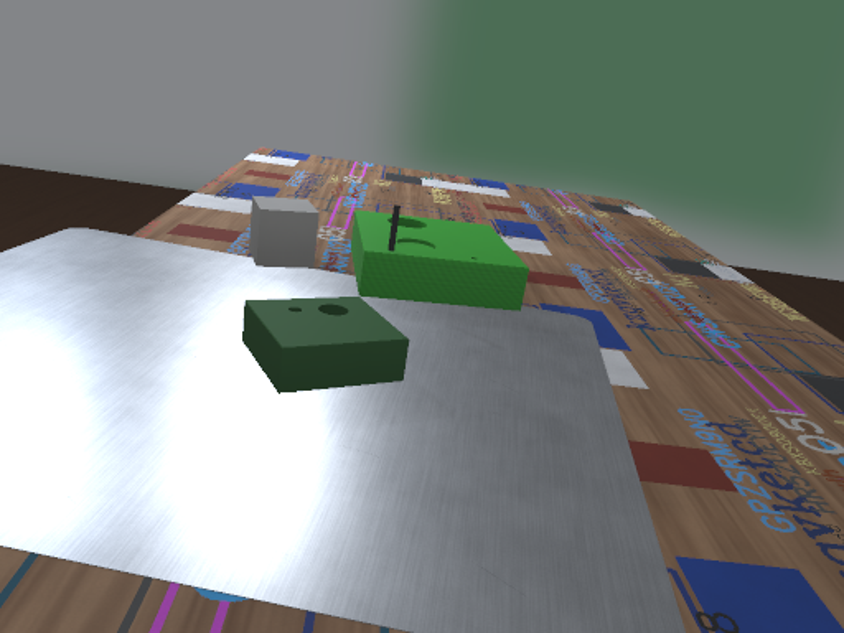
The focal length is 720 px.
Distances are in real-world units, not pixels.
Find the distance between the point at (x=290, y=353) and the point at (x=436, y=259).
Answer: 185 millimetres
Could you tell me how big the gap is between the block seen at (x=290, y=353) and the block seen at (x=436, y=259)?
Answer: 72 millimetres
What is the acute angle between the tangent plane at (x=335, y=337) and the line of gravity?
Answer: 88°
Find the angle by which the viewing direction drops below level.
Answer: 20°
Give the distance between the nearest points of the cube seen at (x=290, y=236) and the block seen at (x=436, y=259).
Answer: 32 millimetres
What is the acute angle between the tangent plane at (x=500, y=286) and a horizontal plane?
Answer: 90°
